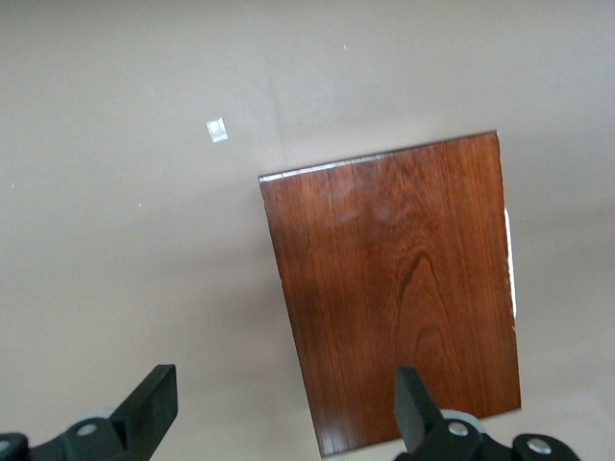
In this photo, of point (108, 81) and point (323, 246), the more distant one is point (108, 81).
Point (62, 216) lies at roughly 57cm from the camera.
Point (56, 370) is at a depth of 61cm.
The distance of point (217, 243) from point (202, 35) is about 31cm.
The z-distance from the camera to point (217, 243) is 60cm.
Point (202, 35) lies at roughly 54cm from the camera.
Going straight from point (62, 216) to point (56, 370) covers 26cm.
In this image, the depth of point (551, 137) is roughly 61cm.
